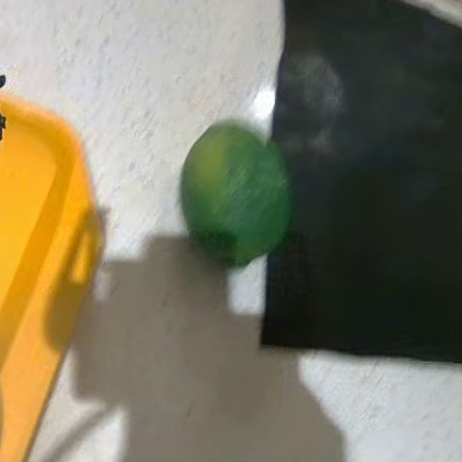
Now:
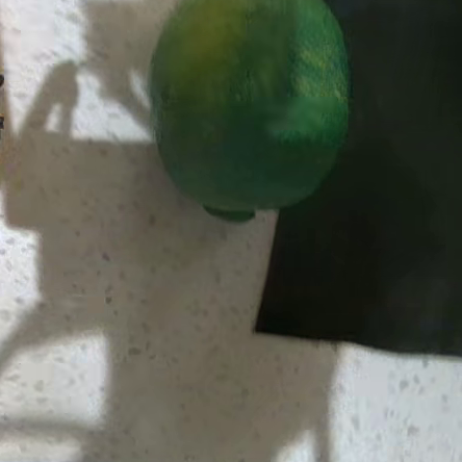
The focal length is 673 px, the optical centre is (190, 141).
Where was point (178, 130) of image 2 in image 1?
[199, 213]
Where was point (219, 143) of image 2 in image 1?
[222, 215]
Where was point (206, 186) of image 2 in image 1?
[218, 245]
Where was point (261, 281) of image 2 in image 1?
[260, 315]
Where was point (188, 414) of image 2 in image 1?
[225, 404]
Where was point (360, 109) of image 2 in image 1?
[306, 206]
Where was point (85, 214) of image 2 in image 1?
[148, 279]
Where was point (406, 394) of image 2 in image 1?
[368, 389]
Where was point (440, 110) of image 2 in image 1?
[357, 204]
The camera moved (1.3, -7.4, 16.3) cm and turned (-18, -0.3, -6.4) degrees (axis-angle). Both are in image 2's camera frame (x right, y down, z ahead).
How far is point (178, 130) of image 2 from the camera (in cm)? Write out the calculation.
In image 1: (199, 213)
Lens distortion: small
With the camera's turn undone = (199, 213) rotated by (18, 0.3, 6.4) degrees = (207, 0)
Shift in y = 0 − 130 = -130 px
Pixels from centre = 0 − 141 = -141 px
Depth = (focal length × move down − pixels from centre × move ahead) / shift = (673 × (-7.4) − (-141) × 16.3) / (-130) = (-4980.2 − (-2298.3)) / (-130) = -2681.9 / (-130) = 20.6 cm
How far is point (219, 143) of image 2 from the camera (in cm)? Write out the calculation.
In image 1: (222, 215)
Lens distortion: small
With the camera's turn undone = (222, 215) rotated by (18, 0.3, 6.4) degrees = (229, 5)
Shift in y = 5 − 143 = -138 px
Pixels from centre = 5 − 141 = -136 px
Depth = (focal length × move down − pixels from centre × move ahead) / shift = (673 × (-7.4) − (-136) × 16.3) / (-138) = (-4980.2 − (-2216.8)) / (-138) = -2763.4 / (-138) = 20.0 cm
